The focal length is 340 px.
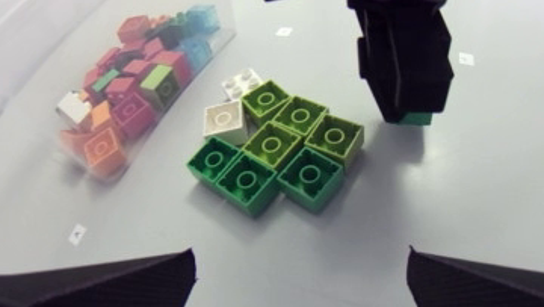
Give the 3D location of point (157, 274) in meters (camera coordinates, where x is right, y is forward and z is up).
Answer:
(-0.029, 0.079, -0.030)

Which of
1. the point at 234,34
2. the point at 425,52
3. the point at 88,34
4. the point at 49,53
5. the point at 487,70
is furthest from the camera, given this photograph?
the point at 234,34

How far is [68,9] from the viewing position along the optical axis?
0.186 meters

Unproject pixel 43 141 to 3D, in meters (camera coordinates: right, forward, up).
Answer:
(-0.289, 0.362, 0.019)

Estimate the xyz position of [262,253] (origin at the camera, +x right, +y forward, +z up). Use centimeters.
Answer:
(-0.7, 21.9, -6.5)

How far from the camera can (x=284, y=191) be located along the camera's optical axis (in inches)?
9.06

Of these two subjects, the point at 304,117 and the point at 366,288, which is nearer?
the point at 366,288

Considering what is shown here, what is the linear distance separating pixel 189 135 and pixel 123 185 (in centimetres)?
7.5

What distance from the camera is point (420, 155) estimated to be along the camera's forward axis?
23.5 centimetres

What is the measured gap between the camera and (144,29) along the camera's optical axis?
0.852 feet

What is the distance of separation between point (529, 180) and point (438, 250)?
0.095 m

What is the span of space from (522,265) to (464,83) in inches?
6.60

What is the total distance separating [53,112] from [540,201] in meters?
0.353

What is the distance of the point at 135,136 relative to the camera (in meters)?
0.292

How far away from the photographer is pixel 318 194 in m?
0.210

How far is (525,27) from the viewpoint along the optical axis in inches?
11.82

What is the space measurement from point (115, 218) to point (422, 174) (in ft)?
0.801

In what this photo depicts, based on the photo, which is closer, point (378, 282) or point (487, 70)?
point (378, 282)

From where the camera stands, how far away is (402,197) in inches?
8.62

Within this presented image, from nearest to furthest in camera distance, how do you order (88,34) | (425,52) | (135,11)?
1. (425,52)
2. (88,34)
3. (135,11)

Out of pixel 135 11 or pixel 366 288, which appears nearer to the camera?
pixel 366 288

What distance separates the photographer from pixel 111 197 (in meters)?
0.278
